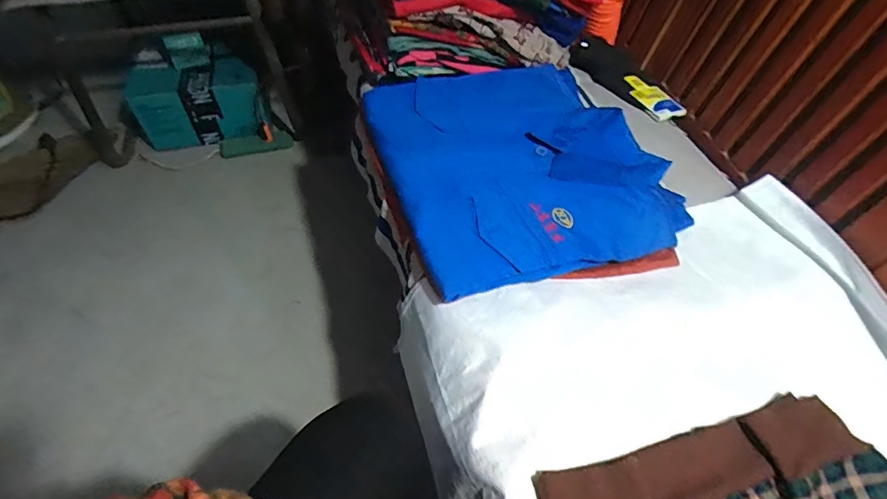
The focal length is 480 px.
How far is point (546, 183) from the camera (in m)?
0.618
